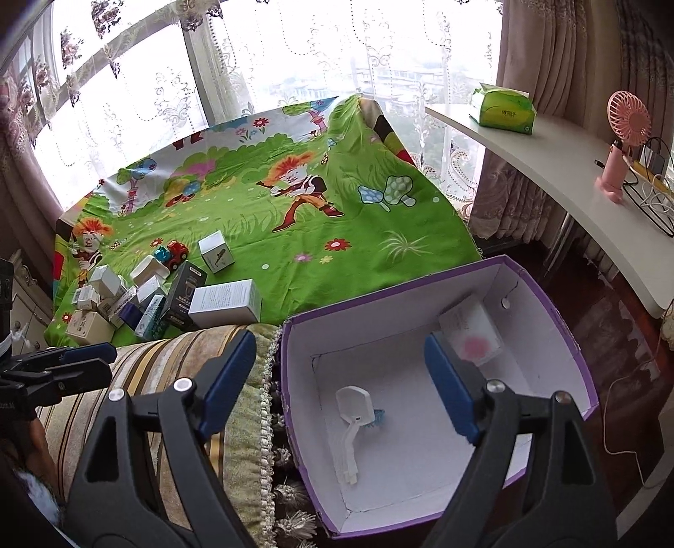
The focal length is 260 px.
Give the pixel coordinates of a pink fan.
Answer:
[624, 139]

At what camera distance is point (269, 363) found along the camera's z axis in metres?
0.23

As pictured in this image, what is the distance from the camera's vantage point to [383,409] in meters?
0.29

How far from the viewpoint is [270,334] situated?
26.7 cm

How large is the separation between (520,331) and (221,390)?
37.2 cm

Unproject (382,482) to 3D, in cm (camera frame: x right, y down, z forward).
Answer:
(5.0, 26.4, 22.4)

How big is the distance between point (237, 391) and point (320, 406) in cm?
25.9

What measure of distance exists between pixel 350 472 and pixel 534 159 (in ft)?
1.75

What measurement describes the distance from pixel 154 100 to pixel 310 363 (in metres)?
0.82

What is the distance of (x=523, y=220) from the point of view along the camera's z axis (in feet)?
3.01

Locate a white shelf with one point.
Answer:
(560, 160)

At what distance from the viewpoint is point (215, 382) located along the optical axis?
0.247 feet

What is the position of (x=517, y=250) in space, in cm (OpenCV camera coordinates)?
(82.8, -5.5, 101.8)

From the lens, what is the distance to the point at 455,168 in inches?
35.42

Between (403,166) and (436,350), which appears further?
(403,166)

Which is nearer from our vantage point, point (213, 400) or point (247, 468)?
point (213, 400)

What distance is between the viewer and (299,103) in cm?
64.7

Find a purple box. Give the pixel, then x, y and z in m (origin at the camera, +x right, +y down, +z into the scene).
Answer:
(379, 293), at (0.044, 0.035, 0.291)

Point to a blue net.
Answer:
(379, 417)

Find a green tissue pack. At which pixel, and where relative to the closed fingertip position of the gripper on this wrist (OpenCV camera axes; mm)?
(501, 108), offset (328, -351, 256)

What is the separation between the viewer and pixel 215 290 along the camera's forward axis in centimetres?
28.7

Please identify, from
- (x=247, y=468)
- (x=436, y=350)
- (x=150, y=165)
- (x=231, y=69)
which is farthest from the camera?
(x=150, y=165)
